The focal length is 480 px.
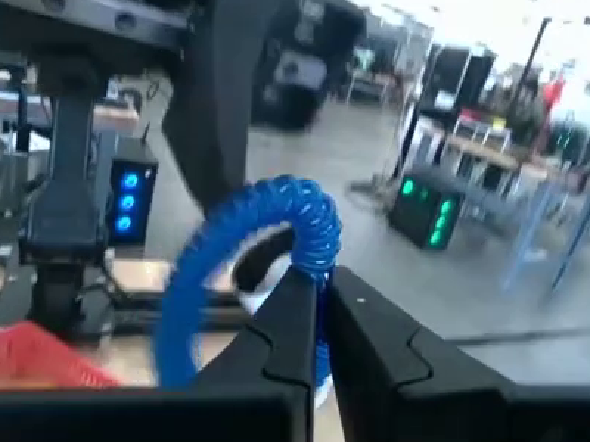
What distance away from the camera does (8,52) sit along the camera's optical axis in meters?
0.153

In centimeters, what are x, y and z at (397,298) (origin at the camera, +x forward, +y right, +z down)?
(275.6, 57.8, 43.8)

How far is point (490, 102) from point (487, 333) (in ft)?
6.416

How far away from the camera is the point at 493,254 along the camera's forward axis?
3.828 metres

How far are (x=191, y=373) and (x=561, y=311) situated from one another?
3.512m

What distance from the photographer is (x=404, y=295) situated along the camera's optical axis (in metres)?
2.821

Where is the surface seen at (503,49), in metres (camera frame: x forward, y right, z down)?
(4.117, 1.792, -1.482)

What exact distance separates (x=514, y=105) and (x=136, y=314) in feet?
11.785

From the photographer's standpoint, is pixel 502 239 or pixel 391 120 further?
pixel 391 120

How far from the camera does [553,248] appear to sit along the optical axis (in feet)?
12.105

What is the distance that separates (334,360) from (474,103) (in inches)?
158.46

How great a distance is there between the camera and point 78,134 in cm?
48.1

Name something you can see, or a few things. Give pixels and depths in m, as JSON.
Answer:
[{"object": "coil", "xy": [316, 276], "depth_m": 0.099}]

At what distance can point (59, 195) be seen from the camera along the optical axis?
1.600ft

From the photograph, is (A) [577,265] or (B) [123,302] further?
(A) [577,265]

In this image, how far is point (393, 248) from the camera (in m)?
3.480

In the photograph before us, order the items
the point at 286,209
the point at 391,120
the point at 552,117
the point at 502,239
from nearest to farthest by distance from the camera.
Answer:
the point at 286,209 < the point at 552,117 < the point at 502,239 < the point at 391,120

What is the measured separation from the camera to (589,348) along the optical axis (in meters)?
2.738
